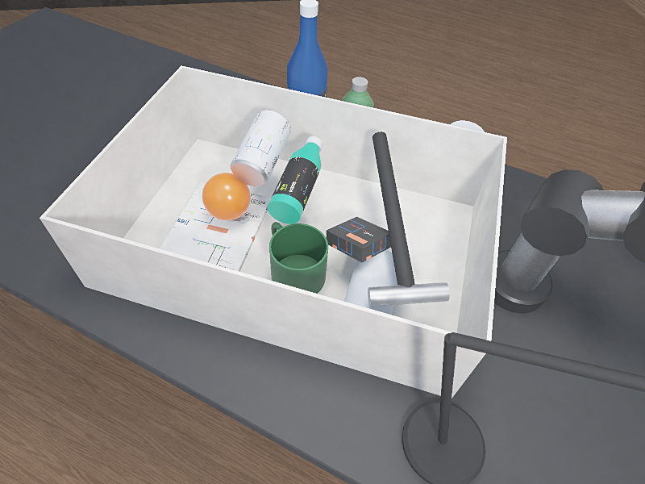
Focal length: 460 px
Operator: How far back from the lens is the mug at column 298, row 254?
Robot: 80.0 cm
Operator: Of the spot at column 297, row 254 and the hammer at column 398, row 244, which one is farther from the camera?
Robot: the spot at column 297, row 254
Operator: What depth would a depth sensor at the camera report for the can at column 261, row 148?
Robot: 74.2 cm
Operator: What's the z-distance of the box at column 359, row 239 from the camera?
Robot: 70.2 cm
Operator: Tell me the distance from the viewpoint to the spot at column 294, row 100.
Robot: 83.5 cm
